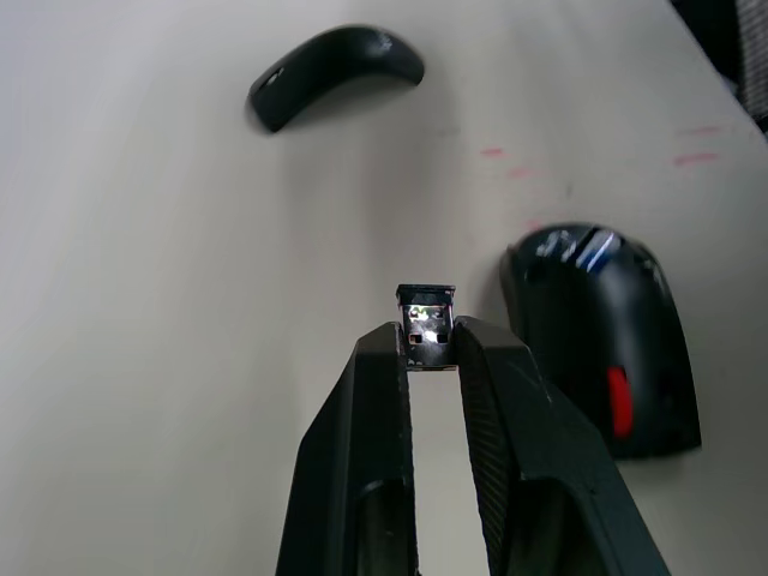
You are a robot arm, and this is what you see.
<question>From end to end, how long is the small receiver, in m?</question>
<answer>0.018 metres</answer>
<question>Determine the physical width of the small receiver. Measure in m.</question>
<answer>0.011 metres</answer>
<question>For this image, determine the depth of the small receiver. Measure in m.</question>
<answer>0.102 metres</answer>
